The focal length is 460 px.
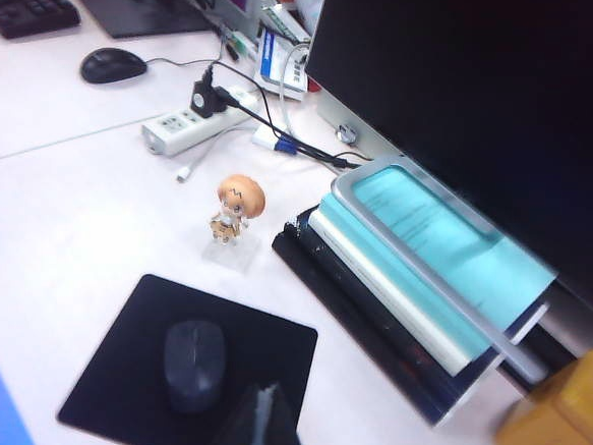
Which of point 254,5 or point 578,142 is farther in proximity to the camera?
point 254,5

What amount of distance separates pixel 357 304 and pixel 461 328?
0.398 ft

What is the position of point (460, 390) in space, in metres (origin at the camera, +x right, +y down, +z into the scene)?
(0.174, 0.178, 0.492)

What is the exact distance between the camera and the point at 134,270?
56.5cm

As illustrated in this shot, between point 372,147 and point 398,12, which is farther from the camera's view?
point 372,147

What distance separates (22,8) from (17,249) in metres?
0.534

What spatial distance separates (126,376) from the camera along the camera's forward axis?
1.567ft

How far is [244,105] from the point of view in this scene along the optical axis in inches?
31.16

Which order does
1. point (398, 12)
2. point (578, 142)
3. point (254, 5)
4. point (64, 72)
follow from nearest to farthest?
point (578, 142) < point (398, 12) < point (64, 72) < point (254, 5)

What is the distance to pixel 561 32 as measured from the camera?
36.2cm

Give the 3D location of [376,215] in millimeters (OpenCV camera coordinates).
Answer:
(100, -9, 575)

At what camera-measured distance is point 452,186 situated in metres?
0.499

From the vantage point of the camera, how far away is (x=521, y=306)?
52.2 centimetres

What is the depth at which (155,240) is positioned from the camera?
0.600 m

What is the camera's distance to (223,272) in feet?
1.933

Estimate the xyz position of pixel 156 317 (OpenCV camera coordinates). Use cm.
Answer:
(-15.8, 10.6, 52.8)

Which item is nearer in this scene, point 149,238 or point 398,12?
point 398,12

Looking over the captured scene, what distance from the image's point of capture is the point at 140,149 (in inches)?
27.85

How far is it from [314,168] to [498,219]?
0.353 m

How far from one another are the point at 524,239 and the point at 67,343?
0.478 metres

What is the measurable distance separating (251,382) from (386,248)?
0.212 m

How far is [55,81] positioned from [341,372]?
2.116ft

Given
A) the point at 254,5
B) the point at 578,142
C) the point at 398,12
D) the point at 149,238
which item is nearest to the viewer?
the point at 578,142
